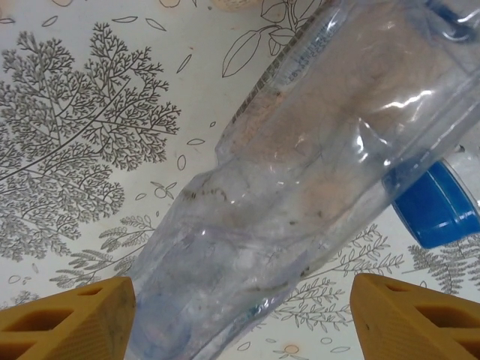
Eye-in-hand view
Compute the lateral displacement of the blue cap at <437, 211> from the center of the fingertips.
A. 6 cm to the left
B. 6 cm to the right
B.
